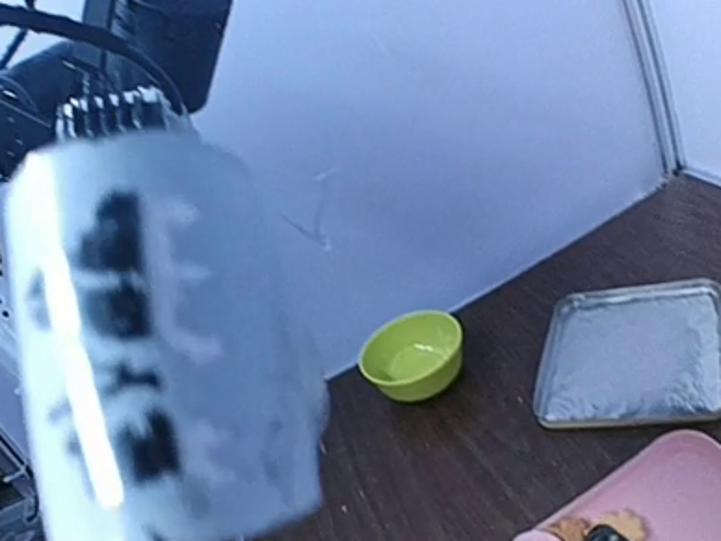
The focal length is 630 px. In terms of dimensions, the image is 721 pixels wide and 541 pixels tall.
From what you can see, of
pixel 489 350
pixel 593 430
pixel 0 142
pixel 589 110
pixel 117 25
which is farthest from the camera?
pixel 589 110

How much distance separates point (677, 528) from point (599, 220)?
1.730ft

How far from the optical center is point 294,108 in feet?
2.241

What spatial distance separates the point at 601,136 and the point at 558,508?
20.74 inches

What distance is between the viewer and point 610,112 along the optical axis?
803 millimetres

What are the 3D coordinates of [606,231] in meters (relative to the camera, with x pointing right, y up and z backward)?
(0.318, 0.047, -0.774)

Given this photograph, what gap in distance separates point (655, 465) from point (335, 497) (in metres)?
0.298

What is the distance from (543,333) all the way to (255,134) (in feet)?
1.260

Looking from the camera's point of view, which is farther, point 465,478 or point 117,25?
point 465,478

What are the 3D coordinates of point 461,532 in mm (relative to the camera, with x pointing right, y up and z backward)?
(88, -220, -499)

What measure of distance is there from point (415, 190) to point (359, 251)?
101mm

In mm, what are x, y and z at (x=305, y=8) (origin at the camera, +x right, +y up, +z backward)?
(-56, 284, -644)

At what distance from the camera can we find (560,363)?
0.616 meters

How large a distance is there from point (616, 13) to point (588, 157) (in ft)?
0.655

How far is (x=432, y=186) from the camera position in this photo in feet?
2.517

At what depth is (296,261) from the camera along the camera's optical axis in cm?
75.3

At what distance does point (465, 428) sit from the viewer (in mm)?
600

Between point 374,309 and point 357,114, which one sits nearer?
point 357,114

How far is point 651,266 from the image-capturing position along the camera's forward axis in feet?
2.228

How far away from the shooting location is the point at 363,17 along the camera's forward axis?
0.665 m

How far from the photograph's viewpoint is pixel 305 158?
0.708 metres

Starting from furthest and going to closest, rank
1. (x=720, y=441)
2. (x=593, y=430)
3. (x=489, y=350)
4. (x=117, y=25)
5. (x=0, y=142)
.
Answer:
(x=489, y=350)
(x=593, y=430)
(x=720, y=441)
(x=0, y=142)
(x=117, y=25)

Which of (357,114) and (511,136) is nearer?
(357,114)
